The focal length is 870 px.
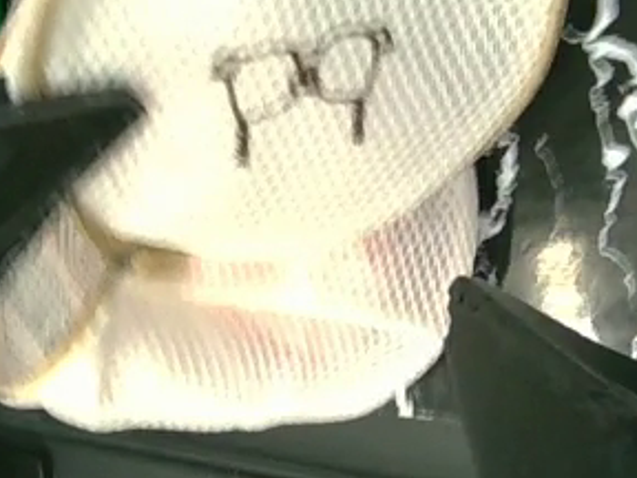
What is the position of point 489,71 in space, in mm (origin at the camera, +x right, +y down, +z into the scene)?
(50, -49, 261)

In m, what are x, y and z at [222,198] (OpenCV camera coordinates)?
(-0.029, -0.012, 0.260)

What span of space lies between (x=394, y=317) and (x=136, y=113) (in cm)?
14.4

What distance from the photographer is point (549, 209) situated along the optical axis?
33.5 centimetres

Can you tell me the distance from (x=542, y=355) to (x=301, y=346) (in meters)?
0.224

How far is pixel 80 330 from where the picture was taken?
0.892 ft

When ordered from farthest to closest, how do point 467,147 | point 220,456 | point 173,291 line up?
1. point 220,456
2. point 173,291
3. point 467,147

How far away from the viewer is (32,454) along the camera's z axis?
0.542 meters

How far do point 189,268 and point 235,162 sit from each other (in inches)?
2.57

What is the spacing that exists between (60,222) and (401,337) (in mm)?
146

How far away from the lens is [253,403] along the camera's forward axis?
0.325 meters

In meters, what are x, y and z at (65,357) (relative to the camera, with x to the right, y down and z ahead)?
(-0.081, 0.038, 0.270)

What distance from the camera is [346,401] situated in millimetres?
350

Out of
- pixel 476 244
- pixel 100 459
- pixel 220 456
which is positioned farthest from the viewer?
pixel 100 459

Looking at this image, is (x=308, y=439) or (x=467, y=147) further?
(x=308, y=439)

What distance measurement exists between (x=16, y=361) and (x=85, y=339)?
2.5 centimetres

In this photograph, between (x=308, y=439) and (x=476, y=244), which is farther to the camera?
(x=308, y=439)

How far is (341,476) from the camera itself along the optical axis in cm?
40.9

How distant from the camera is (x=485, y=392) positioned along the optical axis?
0.134m

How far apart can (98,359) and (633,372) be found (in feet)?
0.693

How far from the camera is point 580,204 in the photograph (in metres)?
0.328

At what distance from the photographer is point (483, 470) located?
13.6 cm

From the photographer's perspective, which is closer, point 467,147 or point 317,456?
point 467,147
